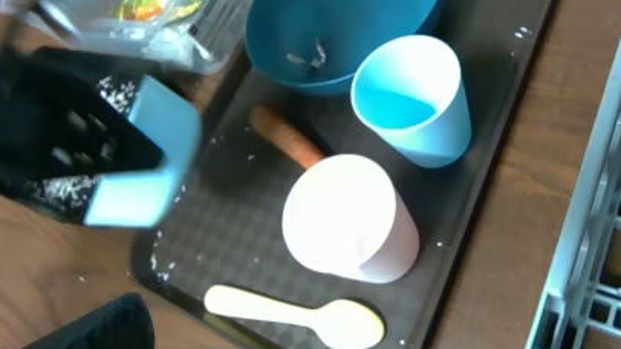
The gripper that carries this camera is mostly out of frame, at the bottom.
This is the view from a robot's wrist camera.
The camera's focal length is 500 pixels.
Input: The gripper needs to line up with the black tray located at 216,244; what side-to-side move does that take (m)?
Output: 0.153 m to the left.
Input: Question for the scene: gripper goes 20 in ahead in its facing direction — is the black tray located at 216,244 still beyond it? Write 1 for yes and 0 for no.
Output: 0
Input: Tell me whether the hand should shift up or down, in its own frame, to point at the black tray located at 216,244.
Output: Down.
